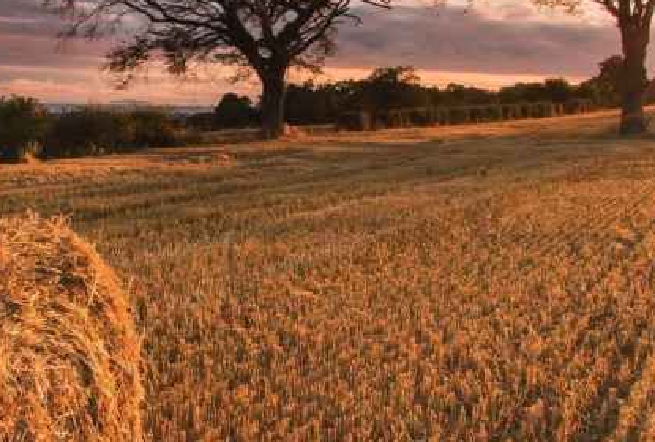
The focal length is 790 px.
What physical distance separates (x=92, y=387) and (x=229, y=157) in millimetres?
18678

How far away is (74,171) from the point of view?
54.3 ft

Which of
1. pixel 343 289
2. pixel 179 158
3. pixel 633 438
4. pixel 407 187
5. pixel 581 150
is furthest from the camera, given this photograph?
pixel 581 150

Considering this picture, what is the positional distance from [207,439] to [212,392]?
62cm

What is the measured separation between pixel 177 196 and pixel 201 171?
4257 millimetres

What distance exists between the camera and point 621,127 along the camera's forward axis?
3384 centimetres

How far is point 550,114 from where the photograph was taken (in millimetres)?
57349

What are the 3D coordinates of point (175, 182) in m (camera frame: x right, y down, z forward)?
(-3.02, -0.77, 15.43)

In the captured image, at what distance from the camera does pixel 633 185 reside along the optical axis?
15.7 metres

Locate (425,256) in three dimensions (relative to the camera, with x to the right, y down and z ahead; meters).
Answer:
(1.02, 0.38, 8.62)

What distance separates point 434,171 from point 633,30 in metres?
16.7

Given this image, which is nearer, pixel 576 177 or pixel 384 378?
pixel 384 378

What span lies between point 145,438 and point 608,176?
605 inches

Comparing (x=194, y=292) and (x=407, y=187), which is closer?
(x=194, y=292)

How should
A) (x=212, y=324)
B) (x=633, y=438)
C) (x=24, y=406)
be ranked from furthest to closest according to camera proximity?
1. (x=212, y=324)
2. (x=633, y=438)
3. (x=24, y=406)

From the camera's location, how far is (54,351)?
3.40 meters

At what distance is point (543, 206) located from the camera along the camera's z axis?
12677 millimetres

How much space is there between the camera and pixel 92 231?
9771 mm

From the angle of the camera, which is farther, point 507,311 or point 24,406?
point 507,311

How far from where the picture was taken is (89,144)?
3084 centimetres

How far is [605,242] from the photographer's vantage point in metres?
9.69

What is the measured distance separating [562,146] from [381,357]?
2467 cm

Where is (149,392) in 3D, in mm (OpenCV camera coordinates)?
(-1062, 1022, 4583)
